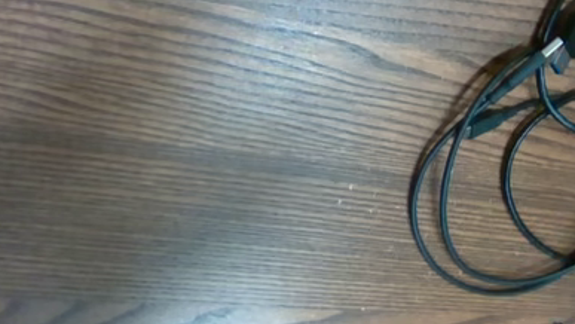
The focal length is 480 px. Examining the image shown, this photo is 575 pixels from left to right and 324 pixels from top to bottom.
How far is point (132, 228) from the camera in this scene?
262 mm

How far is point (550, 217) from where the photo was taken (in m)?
0.309

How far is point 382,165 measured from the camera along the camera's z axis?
28.0cm

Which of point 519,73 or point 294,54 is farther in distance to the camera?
point 519,73

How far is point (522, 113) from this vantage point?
291 millimetres

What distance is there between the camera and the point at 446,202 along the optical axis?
0.281m

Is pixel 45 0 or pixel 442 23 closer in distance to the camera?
pixel 45 0

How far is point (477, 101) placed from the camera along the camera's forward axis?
0.912ft

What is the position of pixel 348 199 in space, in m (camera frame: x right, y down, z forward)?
(0.036, 0.022, 0.281)

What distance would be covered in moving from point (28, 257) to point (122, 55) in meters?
0.115

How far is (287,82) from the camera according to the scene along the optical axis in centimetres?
26.2

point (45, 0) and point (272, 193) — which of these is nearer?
point (45, 0)

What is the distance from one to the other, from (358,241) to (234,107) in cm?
10.8

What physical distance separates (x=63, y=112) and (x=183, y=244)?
9.0 centimetres

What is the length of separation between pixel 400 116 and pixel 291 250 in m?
0.100

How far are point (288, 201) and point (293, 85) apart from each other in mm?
64

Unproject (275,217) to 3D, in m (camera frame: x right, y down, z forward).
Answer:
(-0.006, 0.032, 0.275)

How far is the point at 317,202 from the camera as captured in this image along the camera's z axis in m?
0.278

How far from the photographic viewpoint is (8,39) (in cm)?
23.6

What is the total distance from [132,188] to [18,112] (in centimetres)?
6.3

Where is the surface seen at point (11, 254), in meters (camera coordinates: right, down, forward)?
(-0.141, 0.048, 0.254)
